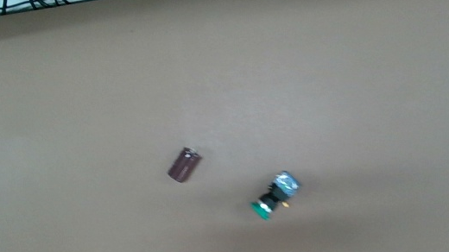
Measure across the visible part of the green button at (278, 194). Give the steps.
Actual span ~ 7.7 cm
Edge pixels: (260, 215), (294, 178)
Apparent span = sqrt((294 - 260)**2 + (215 - 178)**2) = 50 px
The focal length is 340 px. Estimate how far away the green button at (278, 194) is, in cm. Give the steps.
Depth = focal length * actual span / apparent span = 340 * 7.7 / 50 = 52.4 cm
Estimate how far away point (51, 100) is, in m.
0.558
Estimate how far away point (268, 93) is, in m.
0.528
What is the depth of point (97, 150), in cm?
55.8
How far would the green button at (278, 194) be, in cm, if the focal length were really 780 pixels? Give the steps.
Depth = focal length * actual span / apparent span = 780 * 7.7 / 50 = 120.1 cm
